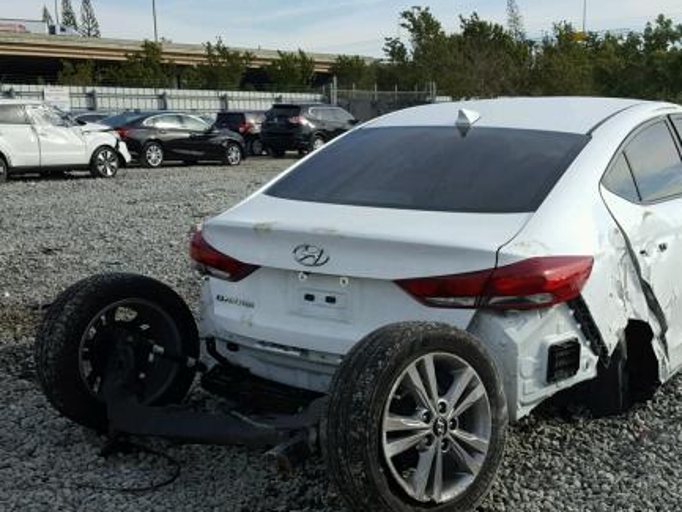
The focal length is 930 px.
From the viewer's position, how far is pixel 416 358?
10.2ft

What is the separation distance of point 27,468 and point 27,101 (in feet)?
53.3

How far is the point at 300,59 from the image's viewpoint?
6860 cm

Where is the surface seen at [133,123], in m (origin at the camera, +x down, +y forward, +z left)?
(-3.26, 23.53, 5.13)

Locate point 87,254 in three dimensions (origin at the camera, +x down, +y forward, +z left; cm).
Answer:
(-1, 943, 252)

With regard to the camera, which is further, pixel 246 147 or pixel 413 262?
pixel 246 147

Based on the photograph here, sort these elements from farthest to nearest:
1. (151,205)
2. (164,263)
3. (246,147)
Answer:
(246,147)
(151,205)
(164,263)

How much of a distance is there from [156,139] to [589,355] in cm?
2116

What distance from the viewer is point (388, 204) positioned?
3.94 meters

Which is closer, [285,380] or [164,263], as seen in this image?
[285,380]

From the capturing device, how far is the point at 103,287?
4111 mm

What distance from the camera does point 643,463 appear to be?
3.91m

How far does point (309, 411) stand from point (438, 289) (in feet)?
2.11

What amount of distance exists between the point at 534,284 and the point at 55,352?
6.70 ft

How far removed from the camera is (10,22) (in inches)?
2868

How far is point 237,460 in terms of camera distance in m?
4.08

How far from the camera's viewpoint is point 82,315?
404 centimetres

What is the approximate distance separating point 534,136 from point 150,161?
20.2m

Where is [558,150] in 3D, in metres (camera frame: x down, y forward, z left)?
(-0.47, 4.07, -0.96)

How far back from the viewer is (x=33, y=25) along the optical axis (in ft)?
259

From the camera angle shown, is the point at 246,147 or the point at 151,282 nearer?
the point at 151,282

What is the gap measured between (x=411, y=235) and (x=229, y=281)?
2.83 ft

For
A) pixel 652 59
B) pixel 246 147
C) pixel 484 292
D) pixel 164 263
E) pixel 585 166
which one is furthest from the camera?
pixel 652 59
